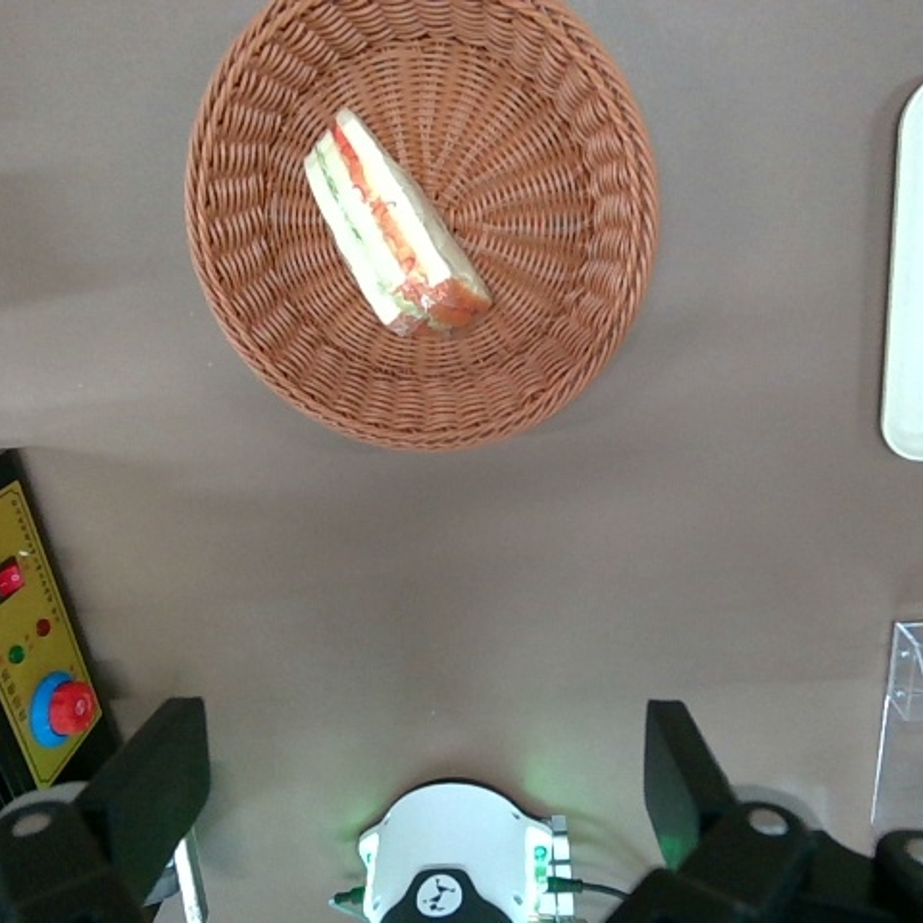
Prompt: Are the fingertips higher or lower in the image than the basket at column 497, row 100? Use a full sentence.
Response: In the image, the fingertips appear lower than the basket at column 497, row 100.

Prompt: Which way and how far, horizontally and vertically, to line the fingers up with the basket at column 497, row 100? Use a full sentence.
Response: Lining up the fingers on the basket at column 497, row 100 means moving them 2 cm right and 23 cm up.

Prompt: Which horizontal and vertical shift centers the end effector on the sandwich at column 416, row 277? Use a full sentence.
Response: To line the gripper up with the sandwich at column 416, row 277, it should move 3 cm left and 12 cm up.

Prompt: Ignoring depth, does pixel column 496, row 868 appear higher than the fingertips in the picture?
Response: No.

